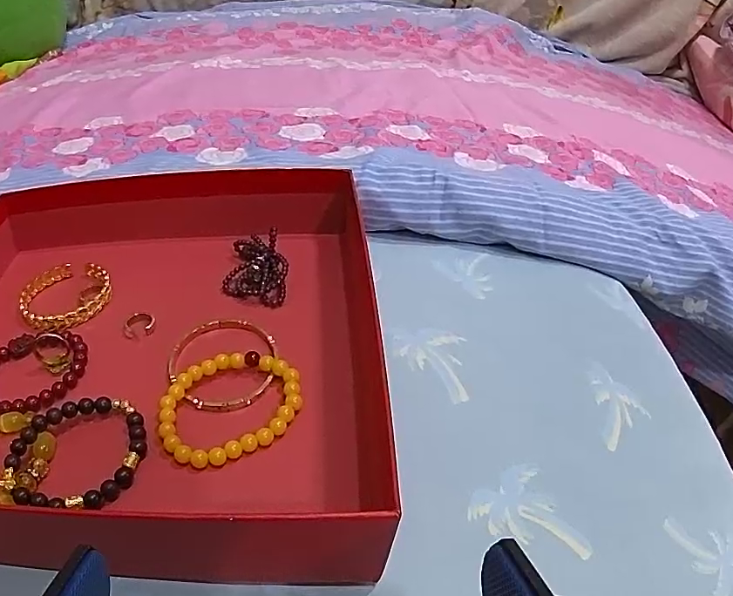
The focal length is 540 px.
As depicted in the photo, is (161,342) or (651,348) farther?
(651,348)

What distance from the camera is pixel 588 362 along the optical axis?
0.283 m

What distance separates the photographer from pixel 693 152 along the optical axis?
0.603 metres

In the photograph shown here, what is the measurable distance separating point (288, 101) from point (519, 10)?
76.6 centimetres

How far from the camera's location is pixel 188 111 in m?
0.472

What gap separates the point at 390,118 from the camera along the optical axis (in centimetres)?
47.7

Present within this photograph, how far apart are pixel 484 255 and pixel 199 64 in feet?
1.506

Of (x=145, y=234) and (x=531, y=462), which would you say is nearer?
(x=531, y=462)

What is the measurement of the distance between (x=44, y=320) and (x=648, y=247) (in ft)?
1.329

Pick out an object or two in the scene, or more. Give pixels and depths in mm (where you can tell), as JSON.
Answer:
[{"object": "orange bead bracelet", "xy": [285, 413]}, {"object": "table", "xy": [555, 478], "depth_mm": 219}, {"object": "thin rose-gold bangle", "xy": [198, 339]}, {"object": "small ring", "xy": [139, 319]}, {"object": "shallow red box", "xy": [154, 544], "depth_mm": 145}, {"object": "gold cuff", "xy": [64, 293], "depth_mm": 297}]

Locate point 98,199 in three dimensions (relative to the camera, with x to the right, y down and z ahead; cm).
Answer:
(-17.2, -7.2, 32.2)

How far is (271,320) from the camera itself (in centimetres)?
28.6

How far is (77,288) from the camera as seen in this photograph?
30.1 cm

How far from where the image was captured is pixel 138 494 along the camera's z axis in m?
0.193

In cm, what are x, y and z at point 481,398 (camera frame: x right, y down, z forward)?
(5.6, 4.7, 25.3)

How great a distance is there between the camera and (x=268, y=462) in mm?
213

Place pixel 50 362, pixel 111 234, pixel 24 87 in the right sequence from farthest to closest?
pixel 24 87 > pixel 111 234 > pixel 50 362
